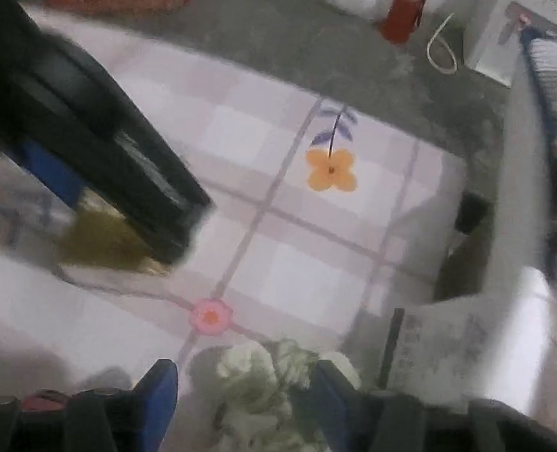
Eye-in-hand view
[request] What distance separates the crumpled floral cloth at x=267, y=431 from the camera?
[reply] 0.184 m
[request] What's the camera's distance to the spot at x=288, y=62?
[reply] 1.077 m
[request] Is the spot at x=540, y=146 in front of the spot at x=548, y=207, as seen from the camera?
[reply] no
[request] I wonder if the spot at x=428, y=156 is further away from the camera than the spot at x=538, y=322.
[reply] yes
